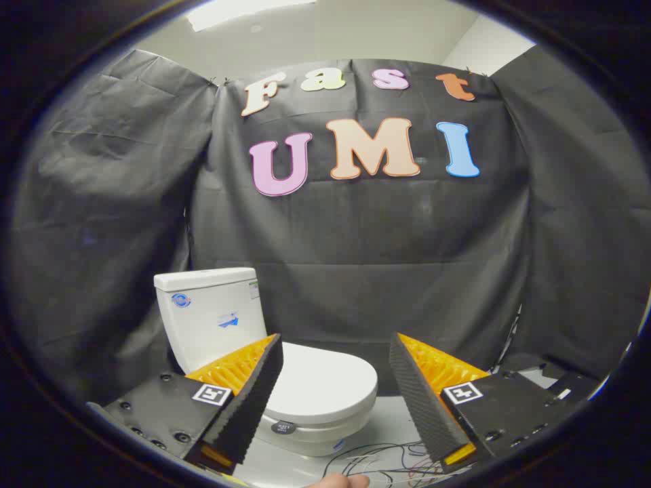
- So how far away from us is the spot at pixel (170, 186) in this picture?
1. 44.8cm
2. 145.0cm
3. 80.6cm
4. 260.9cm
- 3.
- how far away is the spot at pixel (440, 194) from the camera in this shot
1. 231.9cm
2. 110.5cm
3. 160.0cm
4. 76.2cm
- 4.
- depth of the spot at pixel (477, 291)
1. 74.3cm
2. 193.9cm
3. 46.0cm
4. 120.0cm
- 1.
